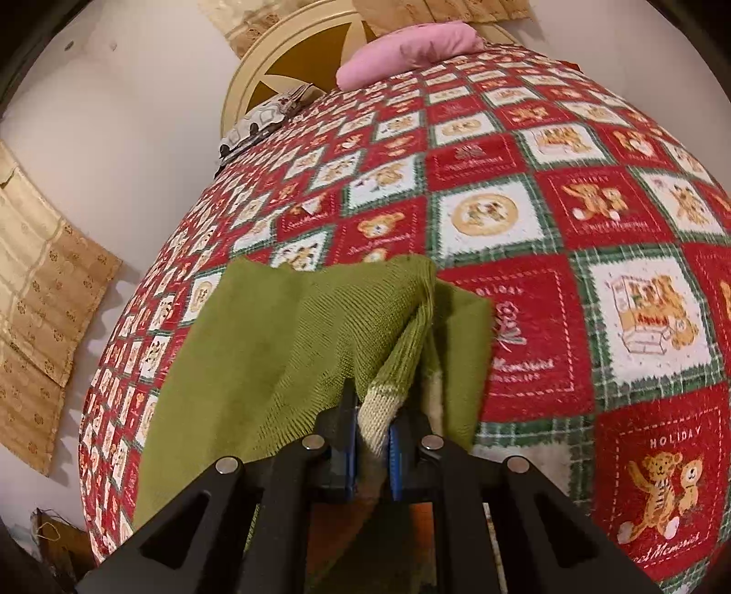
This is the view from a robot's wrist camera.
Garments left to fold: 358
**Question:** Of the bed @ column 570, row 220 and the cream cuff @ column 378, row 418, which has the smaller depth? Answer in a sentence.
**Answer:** Pretty sure it's the cream cuff.

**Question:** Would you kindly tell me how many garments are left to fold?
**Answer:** There are 358 garments left to fold.

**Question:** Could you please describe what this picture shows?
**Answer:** A black two-fingered gripper is holding a green knitted item over a bed covered with a red, white and green patchwork-style bedspread printed with teddy bears, with a pink pillow at the far end.

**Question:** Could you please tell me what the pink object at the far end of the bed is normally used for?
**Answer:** Resting one's head while sleeping.

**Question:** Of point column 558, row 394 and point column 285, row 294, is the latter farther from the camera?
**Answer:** Yes.

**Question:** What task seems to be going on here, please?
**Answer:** The gripper seems to be handling a piece of knitted fabric over a bed, perhaps to fold it or lay it out.

